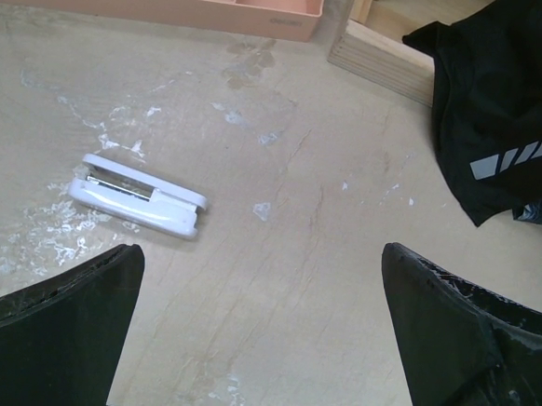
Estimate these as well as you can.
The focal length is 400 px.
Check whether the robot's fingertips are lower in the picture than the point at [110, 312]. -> No.
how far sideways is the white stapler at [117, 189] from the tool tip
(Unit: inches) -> 4.7 inches left.
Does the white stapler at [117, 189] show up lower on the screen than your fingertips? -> No.
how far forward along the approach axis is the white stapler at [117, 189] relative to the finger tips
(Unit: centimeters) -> Around 12.8 centimeters.
